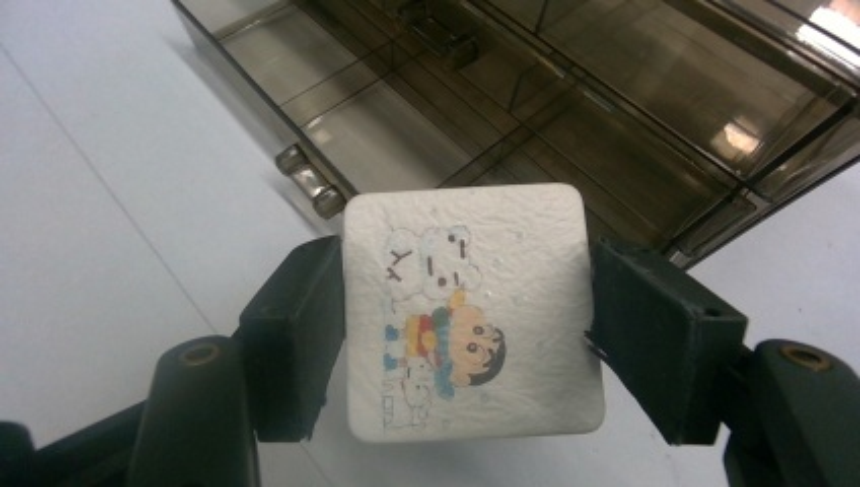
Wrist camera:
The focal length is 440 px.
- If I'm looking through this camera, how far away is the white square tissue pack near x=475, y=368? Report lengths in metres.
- 0.085 metres
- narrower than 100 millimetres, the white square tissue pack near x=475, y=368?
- Yes
